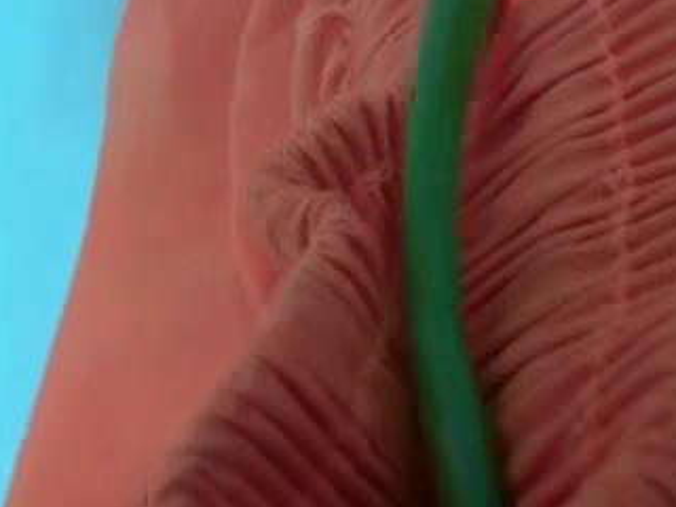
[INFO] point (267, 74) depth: 157 mm
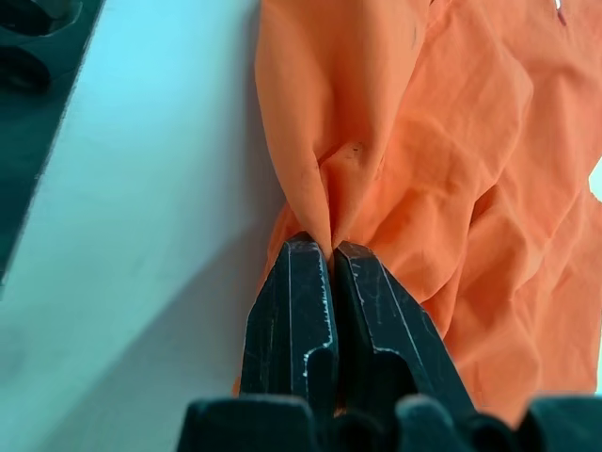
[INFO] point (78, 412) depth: 99 mm
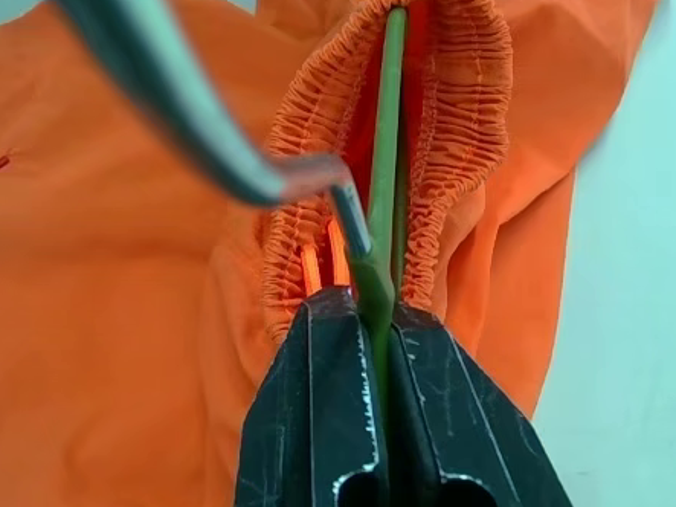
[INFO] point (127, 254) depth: 216 mm
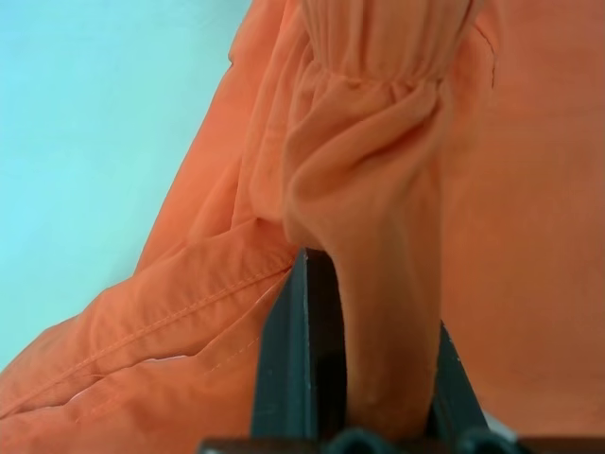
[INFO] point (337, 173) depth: 68 mm
